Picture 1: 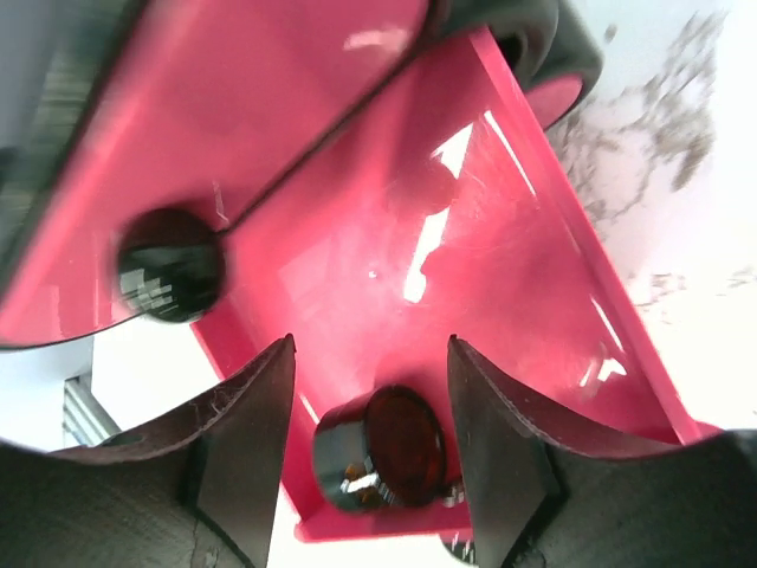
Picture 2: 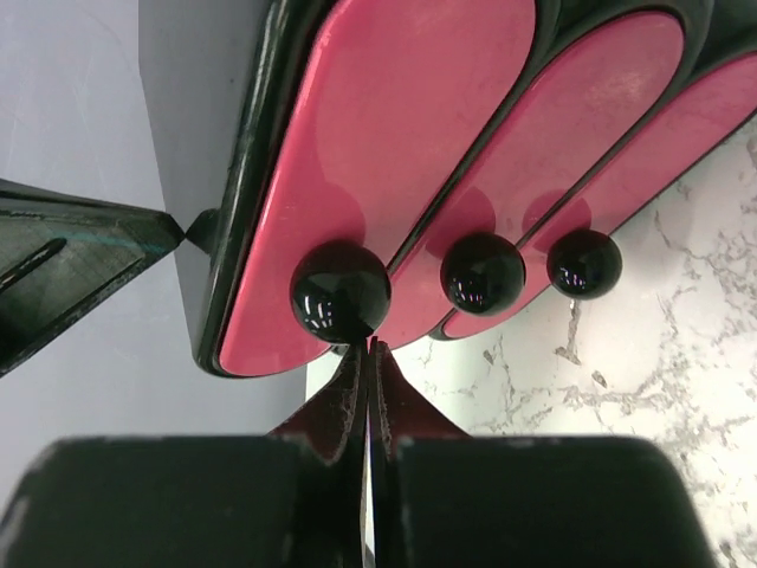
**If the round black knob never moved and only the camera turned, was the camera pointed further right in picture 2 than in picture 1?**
no

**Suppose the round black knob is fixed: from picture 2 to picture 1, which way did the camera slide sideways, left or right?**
right

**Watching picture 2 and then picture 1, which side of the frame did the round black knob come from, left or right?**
right

